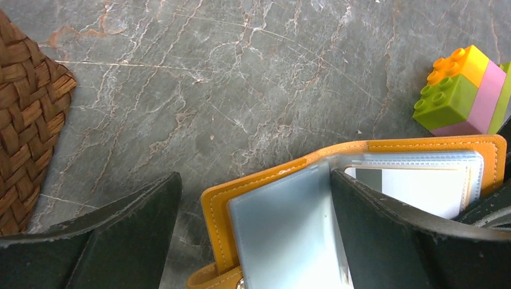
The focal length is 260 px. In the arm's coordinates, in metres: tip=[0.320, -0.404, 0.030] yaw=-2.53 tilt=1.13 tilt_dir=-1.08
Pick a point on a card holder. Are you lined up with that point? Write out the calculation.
Card holder: at (220, 275)
Going straight down, the gripper lands at: (256, 177)
Offset right in the picture ≈ -0.020 m
Offset up in the picture ≈ -0.048 m
Picture right, in the arm's axes = (cos(yaw), sin(yaw)) = (cos(-2.53), sin(-2.53)) = (-0.819, -0.574)
Picture up, in the arm's axes = (-sin(yaw), cos(yaw)) = (0.574, -0.819)
Move = offset right * picture right + offset up * picture up = -0.020 * (-0.819, -0.574) + (-0.048) * (0.574, -0.819) = (-0.011, 0.051) m
New position = tip + move = (0.320, -0.404) + (-0.011, 0.051) = (0.309, -0.353) m
Distance to move = sqrt((-0.011)^2 + 0.051^2) = 0.052 m
Lined up (within 0.02 m)? 0.052 >= 0.02, so no
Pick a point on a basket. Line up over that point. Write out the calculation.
Basket: at (38, 82)
Going straight down, the gripper lands at: (256, 177)
Offset right in the picture ≈ -0.104 m
Offset up in the picture ≈ 0.038 m
Picture right, in the arm's axes = (cos(yaw), sin(yaw)) = (cos(-2.53), sin(-2.53)) = (-0.819, -0.574)
Picture up, in the arm's axes = (-sin(yaw), cos(yaw)) = (0.574, -0.819)
Move = offset right * picture right + offset up * picture up = -0.104 * (-0.819, -0.574) + 0.038 * (0.574, -0.819) = (0.107, 0.029) m
New position = tip + move = (0.320, -0.404) + (0.107, 0.029) = (0.427, -0.375) m
Distance to move = sqrt(0.107^2 + 0.029^2) = 0.111 m
Lined up before the move (within 0.02 m)? 0.111 >= 0.02, so no
